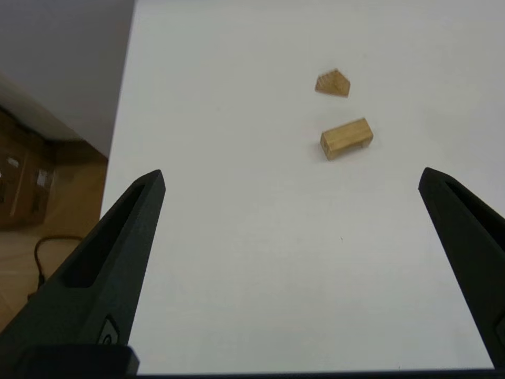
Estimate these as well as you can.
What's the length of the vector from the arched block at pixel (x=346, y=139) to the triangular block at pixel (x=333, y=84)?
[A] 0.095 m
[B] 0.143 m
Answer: [A]
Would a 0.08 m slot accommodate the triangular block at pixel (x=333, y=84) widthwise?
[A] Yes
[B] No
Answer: [A]
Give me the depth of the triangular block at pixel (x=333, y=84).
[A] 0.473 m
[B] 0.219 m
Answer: [A]
